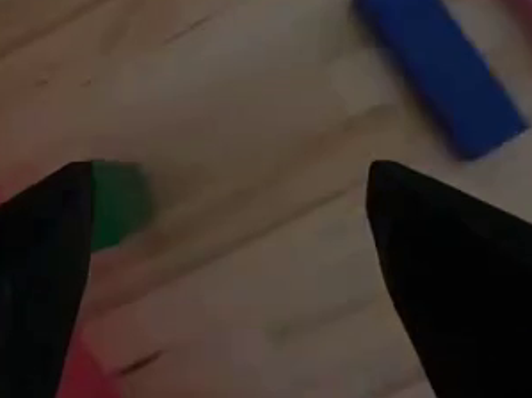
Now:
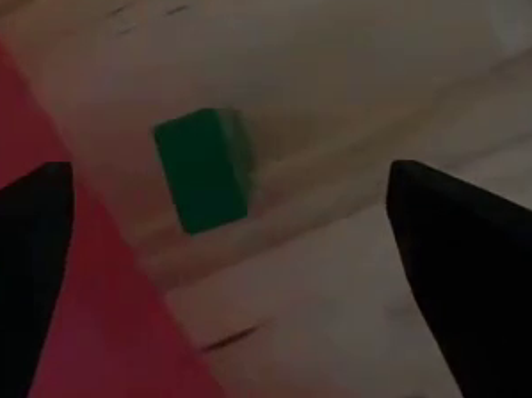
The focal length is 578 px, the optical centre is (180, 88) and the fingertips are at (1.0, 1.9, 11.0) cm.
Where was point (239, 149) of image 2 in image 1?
[139, 198]
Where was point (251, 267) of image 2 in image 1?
[153, 300]
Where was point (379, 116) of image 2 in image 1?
[255, 166]
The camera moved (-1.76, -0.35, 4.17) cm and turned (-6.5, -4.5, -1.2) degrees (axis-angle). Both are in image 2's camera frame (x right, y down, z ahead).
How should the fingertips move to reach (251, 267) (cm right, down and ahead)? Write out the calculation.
In image 1: (153, 300)
Lens distortion: small
Corrected for the turn = (153, 300) rotated by (6.5, 4.5, 1.2) degrees = (195, 228)
Disparity in x = 195 - 251 = -56 px
Pixels from centre = 195 - 180 = 15 px
Depth = (focal length * move right - pixels from centre * move ahead) / disparity = (578 * (-1.76) - 15 * 4.17) / (-56) = (-1017.28 - 62.55) / (-56) = -1079.83 / (-56) = 19.3 cm
Right of the camera = (x - centre x) * depth / focal length = (251 - 180) * 19.3 / 578 = 2.4 cm
Down from the camera = (y - centre y) * depth / focal length = (267 - 88) * 19.3 / 578 = 6.0 cm
From the fingertips = (right, down, depth) - fingertips = (2.4, 6.0, 19.3) - (1.0, 1.9, 11.0) = (1.4, 4.1, 8.3) cm
Is that point where the fingertips would close? no
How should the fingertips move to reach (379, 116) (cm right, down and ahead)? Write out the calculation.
In image 1: (255, 166)
Lens distortion: small
Corrected for the turn = (255, 166) rotated by (6.5, 4.5, 1.2) degrees = (300, 103)
Disparity in x = 300 - 379 = -79 px
Pixels from centre = 300 - 180 = 120 px
Depth = (focal length * move right - pixels from centre * move ahead) / disparity = (578 * (-1.76) - 120 * 4.17) / (-79) = (-1017.28 - 500.4) / (-79) = -1517.68 / (-79) = 19.2 cm
Right of the camera = (x - centre x) * depth / focal length = (379 - 180) * 19.2 / 578 = 6.6 cm
Down from the camera = (y - centre y) * depth / focal length = (116 - 88) * 19.2 / 578 = 0.9 cm
From the fingertips = (right, down, depth) - fingertips = (6.6, 0.9, 19.2) - (1.0, 1.9, 11.0) = (5.6, -1.0, 8.2) cm
Is that point where the fingertips would close? no
